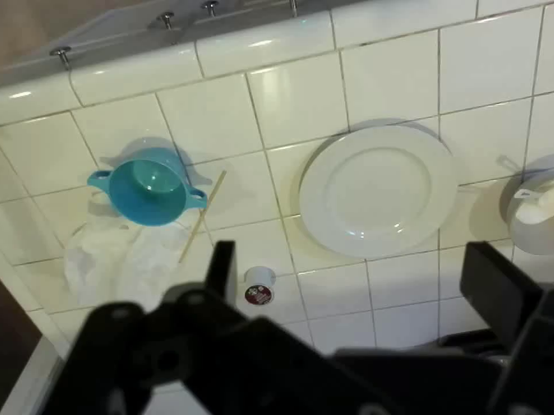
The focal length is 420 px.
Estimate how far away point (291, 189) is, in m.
0.594
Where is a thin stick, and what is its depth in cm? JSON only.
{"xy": [223, 173], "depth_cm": 58.1}
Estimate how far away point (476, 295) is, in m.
0.152
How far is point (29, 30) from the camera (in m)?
1.250
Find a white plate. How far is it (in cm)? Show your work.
Pixel: (377, 188)
Edge pixels: (300, 200), (456, 182)
Size in pixels = sqrt((456 - 300)^2 + (200 - 182)^2) = 157 px
True size ≈ 20.9 cm
Depth = focal length * true size / size in pixels = 420 * 20.9 / 157 = 55.9 cm
